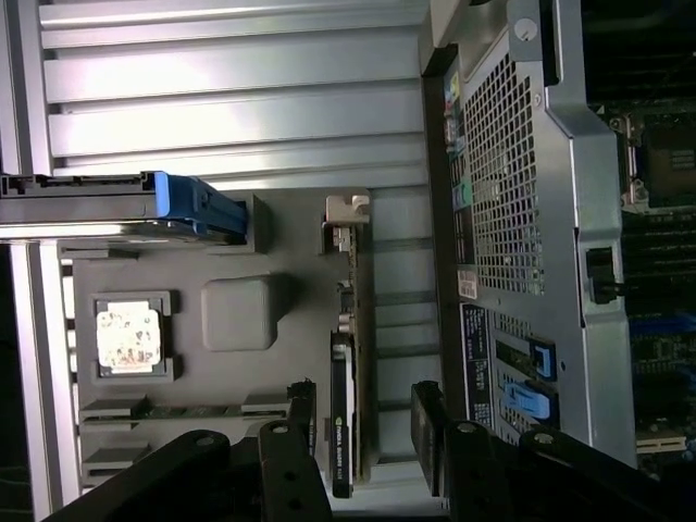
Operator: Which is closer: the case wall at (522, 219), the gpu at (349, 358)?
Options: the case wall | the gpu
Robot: the case wall
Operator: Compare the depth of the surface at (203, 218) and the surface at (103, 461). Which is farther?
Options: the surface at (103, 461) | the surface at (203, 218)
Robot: the surface at (103, 461)
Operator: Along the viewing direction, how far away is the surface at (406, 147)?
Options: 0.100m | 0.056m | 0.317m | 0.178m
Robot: 0.317m
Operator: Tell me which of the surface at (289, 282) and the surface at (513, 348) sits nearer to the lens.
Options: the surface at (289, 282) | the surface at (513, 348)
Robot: the surface at (513, 348)
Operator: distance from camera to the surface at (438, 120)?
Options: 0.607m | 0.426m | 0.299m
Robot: 0.299m
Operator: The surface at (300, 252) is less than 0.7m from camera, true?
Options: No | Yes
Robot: Yes
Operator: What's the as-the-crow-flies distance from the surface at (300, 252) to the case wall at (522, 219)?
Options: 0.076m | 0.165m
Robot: 0.165m
